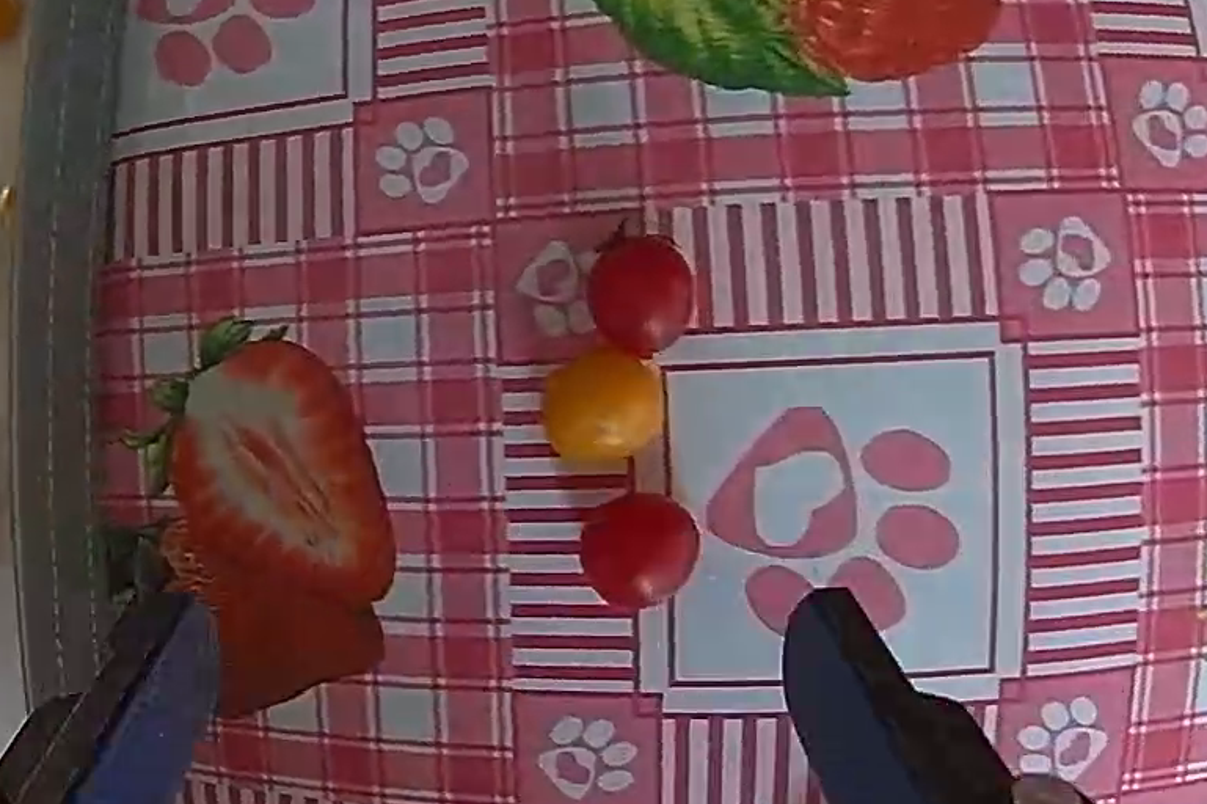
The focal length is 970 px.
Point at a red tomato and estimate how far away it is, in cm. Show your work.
Position in the image: (639, 544)
Endpoints: (585, 577), (695, 522)
Span in the image = sqrt((695 - 585)^2 + (577 - 522)^2) = 123 px
Physical span: about 2.2 cm
Distance = focal length * physical span / span in the image = 970 * 2.2 / 123 = 17.3 cm
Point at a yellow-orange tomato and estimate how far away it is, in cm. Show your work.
Position in the image: (603, 401)
Endpoints: (543, 404), (663, 404)
Span in the image = 663 - 543 = 120 px
Physical span: about 2.1 cm
Distance = focal length * physical span / span in the image = 970 * 2.1 / 120 = 17.0 cm
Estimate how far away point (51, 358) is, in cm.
19.0
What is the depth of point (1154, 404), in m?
0.157
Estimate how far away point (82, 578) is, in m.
0.199
